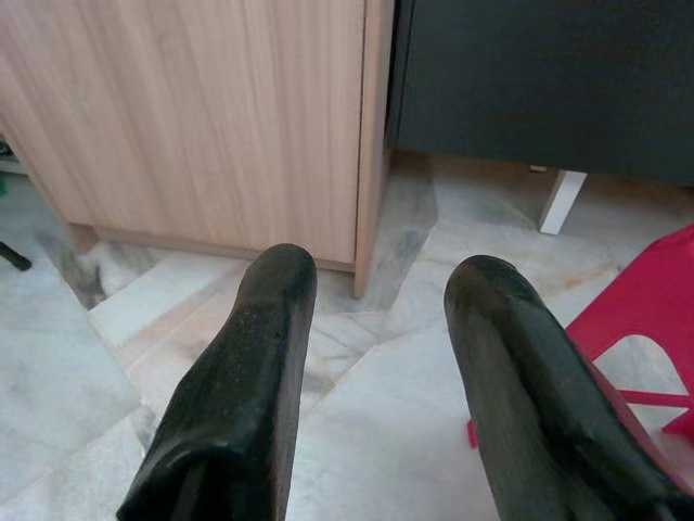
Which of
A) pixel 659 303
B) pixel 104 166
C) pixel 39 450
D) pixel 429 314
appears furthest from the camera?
pixel 429 314

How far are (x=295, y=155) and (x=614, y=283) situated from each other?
1.370ft

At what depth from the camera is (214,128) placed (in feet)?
1.973

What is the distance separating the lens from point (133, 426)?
63.6 cm

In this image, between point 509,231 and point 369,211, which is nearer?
point 369,211

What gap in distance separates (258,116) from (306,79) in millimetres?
87

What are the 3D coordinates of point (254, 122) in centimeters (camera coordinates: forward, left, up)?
(58.3, 12.9, 18.1)

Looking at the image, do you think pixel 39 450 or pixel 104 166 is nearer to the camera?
pixel 39 450

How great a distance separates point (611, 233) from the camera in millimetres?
965

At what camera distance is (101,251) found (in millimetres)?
874

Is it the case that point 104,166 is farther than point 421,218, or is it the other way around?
point 421,218

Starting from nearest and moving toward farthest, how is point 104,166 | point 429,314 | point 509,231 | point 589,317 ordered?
point 589,317 → point 104,166 → point 429,314 → point 509,231

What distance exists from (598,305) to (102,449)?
654 millimetres

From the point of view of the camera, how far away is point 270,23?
0.486m

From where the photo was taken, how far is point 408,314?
0.792m

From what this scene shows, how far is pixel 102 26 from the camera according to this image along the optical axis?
0.523m

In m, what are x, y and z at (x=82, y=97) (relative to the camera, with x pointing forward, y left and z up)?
(0.601, 0.370, 0.222)

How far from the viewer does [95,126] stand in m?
0.634

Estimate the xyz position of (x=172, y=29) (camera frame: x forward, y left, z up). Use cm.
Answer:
(51.1, 20.9, 26.7)

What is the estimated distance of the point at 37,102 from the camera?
0.620 m

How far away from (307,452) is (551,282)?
55.9 cm

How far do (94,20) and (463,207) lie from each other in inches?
30.12

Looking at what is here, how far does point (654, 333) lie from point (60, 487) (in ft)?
2.317
